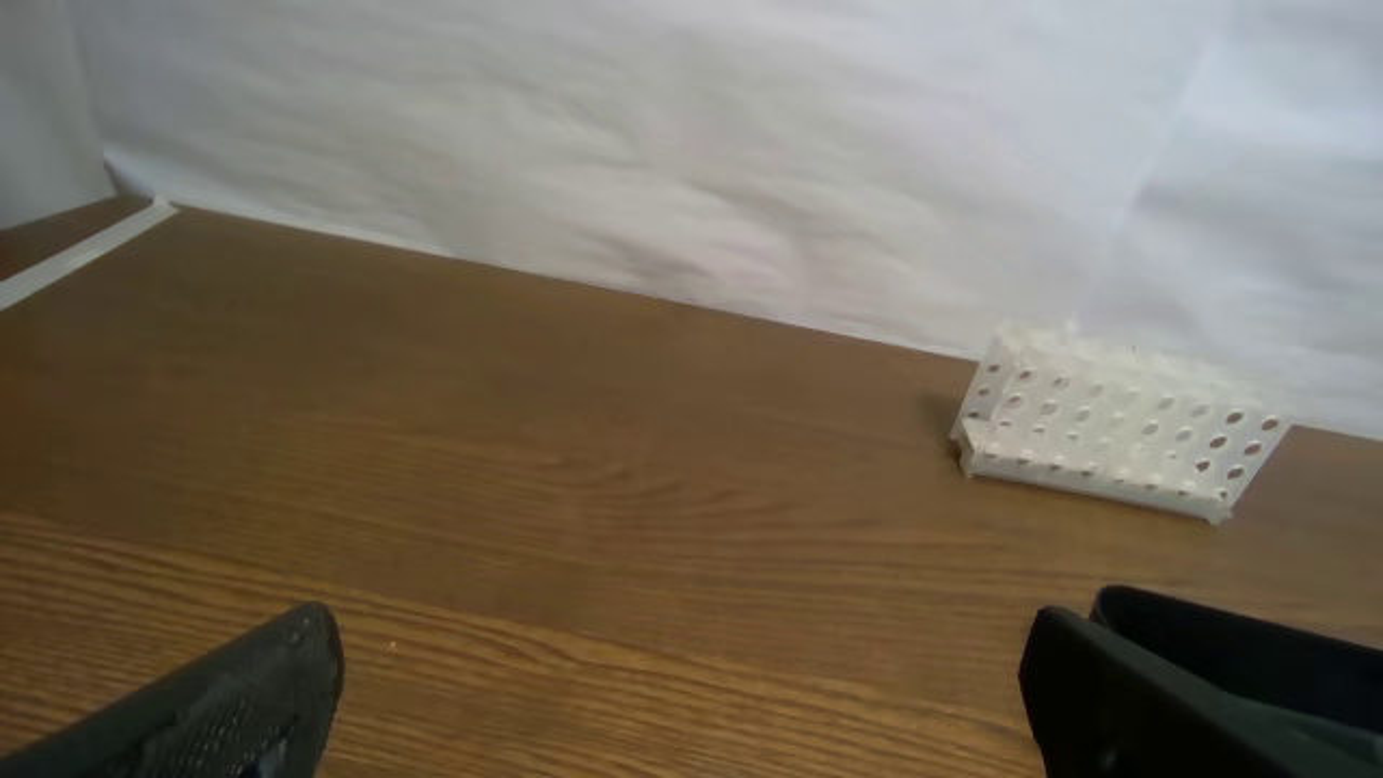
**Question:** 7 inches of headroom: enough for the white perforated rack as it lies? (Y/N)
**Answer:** Y

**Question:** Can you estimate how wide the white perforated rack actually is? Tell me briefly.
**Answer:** The white perforated rack: about 3.9 inches.

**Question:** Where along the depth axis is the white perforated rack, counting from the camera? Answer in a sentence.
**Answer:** The depth is 17.8 inches.

